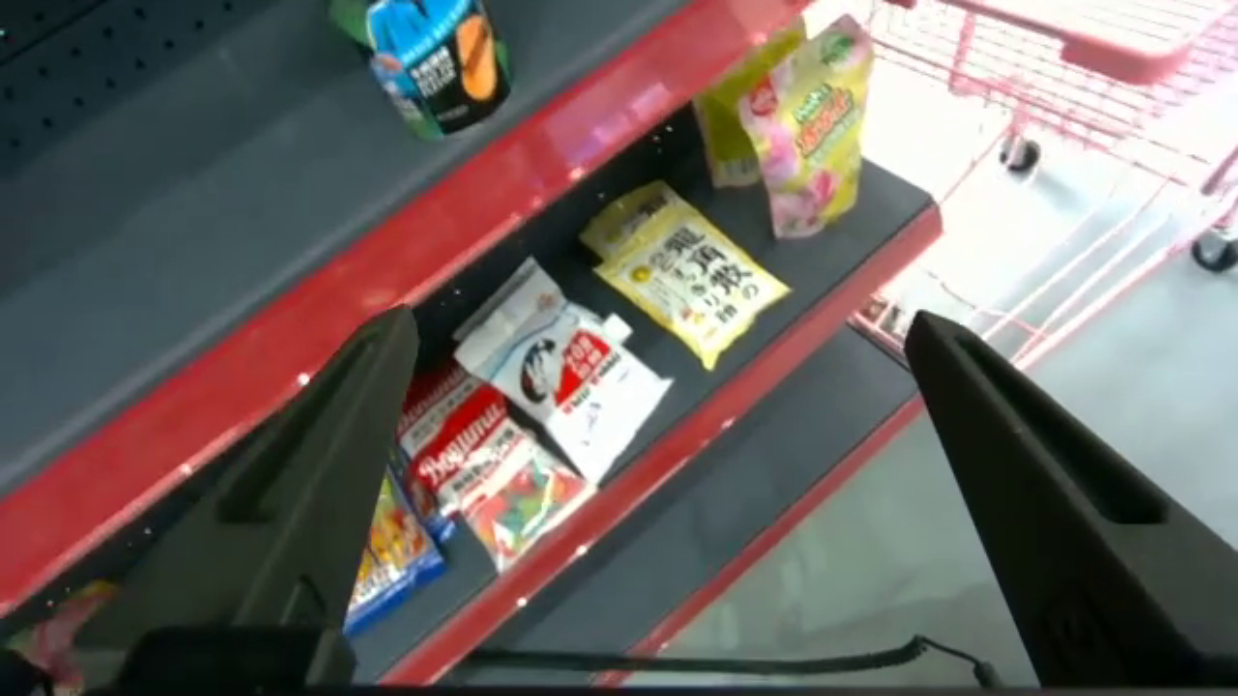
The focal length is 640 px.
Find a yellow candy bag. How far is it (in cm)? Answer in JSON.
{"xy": [801, 109], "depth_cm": 64.4}
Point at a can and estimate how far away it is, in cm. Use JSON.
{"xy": [440, 68], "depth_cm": 29.5}
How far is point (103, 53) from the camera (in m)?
0.445
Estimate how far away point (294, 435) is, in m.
0.092
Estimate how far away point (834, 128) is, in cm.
67.4
